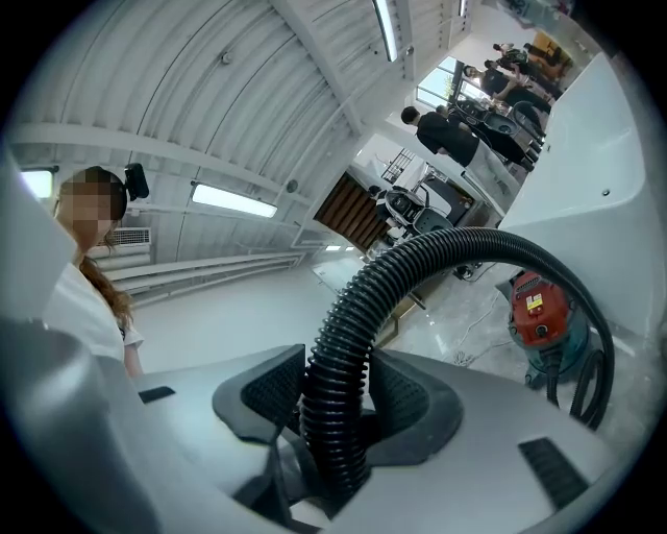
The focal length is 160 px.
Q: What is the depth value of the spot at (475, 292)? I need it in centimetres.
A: 126.9cm
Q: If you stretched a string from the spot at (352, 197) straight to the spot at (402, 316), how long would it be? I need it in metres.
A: 2.801m
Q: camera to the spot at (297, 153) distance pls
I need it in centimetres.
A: 203.7cm
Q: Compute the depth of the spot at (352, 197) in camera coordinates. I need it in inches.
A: 138.7in
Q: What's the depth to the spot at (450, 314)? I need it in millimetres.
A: 1432mm
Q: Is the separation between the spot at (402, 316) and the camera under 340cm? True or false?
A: true
